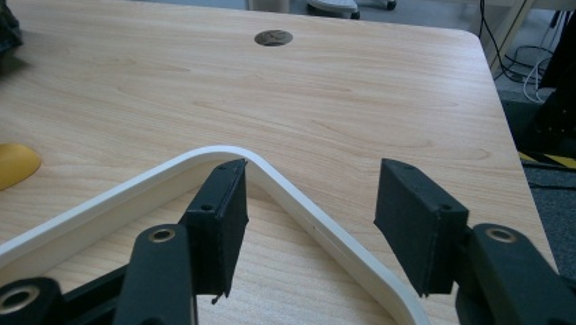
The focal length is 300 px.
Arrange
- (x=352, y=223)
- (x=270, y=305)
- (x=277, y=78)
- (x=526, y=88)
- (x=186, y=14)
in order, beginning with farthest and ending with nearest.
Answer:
(x=526, y=88)
(x=186, y=14)
(x=277, y=78)
(x=352, y=223)
(x=270, y=305)

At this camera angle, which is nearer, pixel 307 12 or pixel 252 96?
pixel 252 96

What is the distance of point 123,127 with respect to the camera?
0.855 feet

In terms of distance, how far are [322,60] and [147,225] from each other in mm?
248

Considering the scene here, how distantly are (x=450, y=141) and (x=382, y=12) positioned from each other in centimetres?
197.1

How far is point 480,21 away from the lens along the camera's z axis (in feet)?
4.037

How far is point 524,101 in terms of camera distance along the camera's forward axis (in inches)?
49.23

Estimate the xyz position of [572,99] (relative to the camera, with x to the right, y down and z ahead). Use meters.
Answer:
(0.954, -0.213, 0.991)

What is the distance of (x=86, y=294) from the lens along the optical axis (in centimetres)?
6.0

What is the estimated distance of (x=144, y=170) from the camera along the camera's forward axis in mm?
225

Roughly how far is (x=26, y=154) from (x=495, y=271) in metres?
0.288

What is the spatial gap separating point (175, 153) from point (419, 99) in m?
0.224

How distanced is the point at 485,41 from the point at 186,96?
144.3cm

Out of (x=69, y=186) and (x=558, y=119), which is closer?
(x=69, y=186)

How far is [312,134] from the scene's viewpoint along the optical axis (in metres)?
0.247

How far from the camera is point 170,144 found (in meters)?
0.244

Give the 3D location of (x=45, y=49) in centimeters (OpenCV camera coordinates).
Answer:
(-30.7, -14.3, 37.4)

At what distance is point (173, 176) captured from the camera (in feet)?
0.610

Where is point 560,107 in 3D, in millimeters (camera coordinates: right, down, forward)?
(948, -193, 1027)

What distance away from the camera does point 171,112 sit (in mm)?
274

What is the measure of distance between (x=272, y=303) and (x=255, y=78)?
227 mm

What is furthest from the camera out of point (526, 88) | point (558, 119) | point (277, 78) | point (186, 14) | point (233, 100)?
point (526, 88)

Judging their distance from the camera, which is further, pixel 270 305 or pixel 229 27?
pixel 229 27
